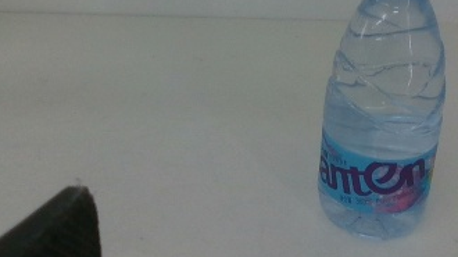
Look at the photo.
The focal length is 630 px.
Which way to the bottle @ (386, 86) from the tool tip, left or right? right
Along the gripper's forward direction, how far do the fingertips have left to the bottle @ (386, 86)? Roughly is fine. 203 millimetres
